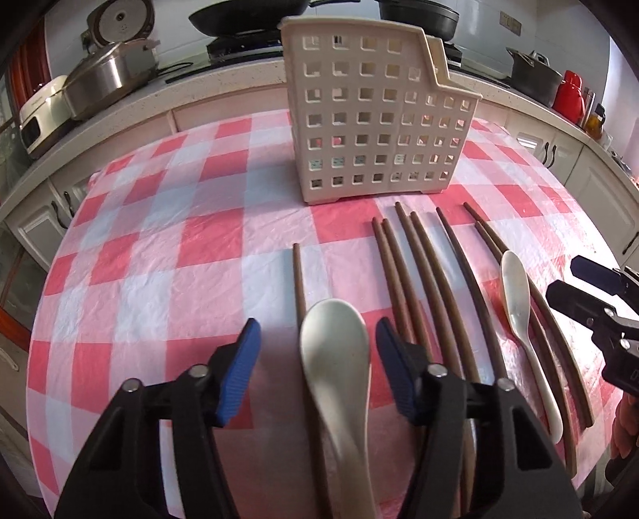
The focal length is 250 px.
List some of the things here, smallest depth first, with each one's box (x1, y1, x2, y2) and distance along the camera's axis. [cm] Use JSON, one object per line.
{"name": "brown wooden chopstick", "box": [293, 243, 333, 519], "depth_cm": 10.9}
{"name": "brown wooden chopstick", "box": [436, 207, 508, 379], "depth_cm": 11.7}
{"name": "brown wooden chopstick", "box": [410, 212, 480, 382], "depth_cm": 11.9}
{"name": "white spoon", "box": [300, 299, 376, 519], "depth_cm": 12.2}
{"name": "brown wooden chopstick", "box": [395, 202, 476, 513], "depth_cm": 13.4}
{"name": "white spoon", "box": [501, 251, 563, 444], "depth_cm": 13.5}
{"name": "beige plastic basket", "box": [280, 17, 482, 204], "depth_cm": 13.9}
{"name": "brown wooden chopstick", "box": [381, 219, 433, 361], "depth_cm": 14.1}
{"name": "brown wooden chopstick", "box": [372, 218, 415, 343], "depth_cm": 14.5}

